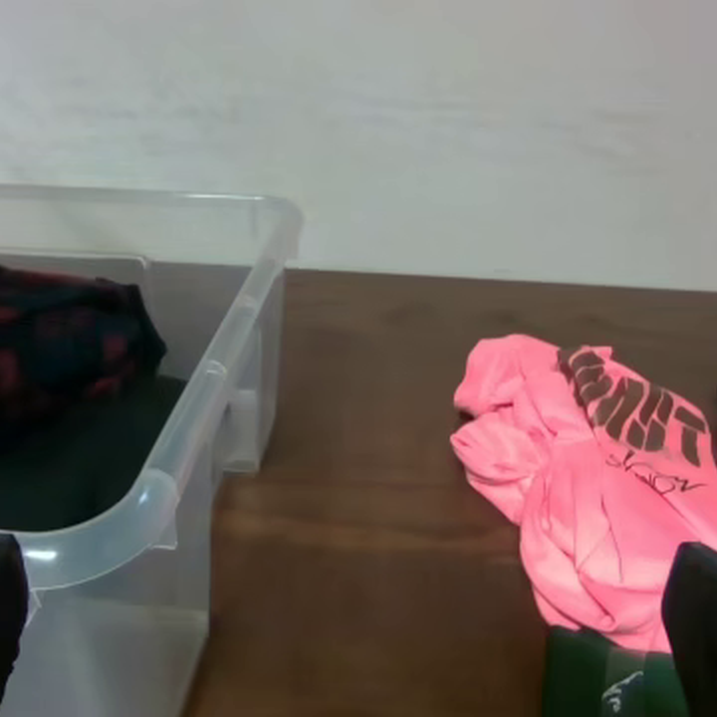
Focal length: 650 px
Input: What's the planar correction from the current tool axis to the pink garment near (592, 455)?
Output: Move 124 millimetres to the right and 110 millimetres down.
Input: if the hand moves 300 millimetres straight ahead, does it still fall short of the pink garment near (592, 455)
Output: No.
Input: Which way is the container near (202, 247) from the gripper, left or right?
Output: I'm going with left.
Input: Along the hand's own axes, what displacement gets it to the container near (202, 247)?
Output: In gripper coordinates, the offset from the fingertips to the container near (202, 247) is 86 millimetres to the left, 30 millimetres down and 302 millimetres forward.
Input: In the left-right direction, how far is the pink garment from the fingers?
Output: About 124 millimetres to the right, I think.
